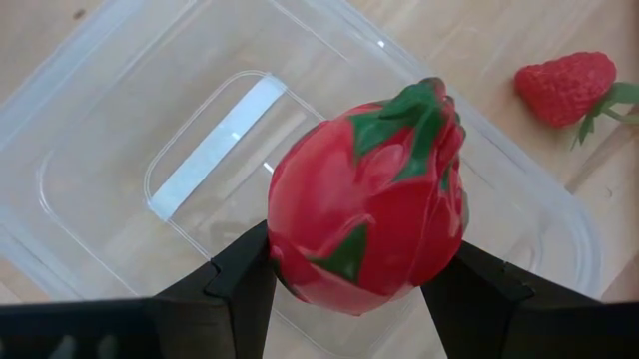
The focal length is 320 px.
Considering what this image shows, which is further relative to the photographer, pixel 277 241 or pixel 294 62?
pixel 294 62

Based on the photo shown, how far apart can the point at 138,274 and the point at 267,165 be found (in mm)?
74

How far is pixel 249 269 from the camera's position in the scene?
0.072m

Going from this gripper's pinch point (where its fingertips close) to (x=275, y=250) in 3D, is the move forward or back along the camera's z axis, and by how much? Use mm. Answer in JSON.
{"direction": "back", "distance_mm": 32}

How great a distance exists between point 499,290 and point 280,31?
0.141 m

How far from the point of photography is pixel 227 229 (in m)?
0.145

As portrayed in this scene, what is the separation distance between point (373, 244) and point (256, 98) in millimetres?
110

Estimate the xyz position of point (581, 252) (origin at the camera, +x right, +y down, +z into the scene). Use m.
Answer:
(0.125, 0.034, 0.154)

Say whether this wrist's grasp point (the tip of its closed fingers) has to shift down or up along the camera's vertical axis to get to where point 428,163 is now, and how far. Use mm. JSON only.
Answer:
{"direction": "up", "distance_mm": 23}

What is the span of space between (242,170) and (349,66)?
71 millimetres

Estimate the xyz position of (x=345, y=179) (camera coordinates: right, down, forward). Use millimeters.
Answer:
(5, 0, 62)

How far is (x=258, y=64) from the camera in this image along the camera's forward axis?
0.496ft

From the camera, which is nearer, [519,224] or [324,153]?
[324,153]

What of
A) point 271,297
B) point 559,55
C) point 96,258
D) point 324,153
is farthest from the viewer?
point 559,55

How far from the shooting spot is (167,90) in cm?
14.7

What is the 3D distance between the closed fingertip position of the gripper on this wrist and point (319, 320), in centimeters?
5.6

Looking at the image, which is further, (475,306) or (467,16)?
(467,16)

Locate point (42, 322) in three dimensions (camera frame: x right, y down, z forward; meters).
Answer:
(-0.030, 0.015, 0.035)

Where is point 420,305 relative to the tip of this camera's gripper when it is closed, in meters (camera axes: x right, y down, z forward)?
(0.035, 0.038, 0.038)

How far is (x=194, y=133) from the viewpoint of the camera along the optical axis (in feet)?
0.482

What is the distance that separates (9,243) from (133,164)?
62 mm

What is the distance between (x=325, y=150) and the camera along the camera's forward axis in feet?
0.217

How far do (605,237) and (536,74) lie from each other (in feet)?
0.284

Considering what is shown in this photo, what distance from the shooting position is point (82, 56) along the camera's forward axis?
5.77 inches

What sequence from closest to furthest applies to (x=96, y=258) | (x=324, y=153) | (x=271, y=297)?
(x=324, y=153), (x=271, y=297), (x=96, y=258)

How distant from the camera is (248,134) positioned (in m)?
0.148

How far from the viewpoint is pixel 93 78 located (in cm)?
14.6
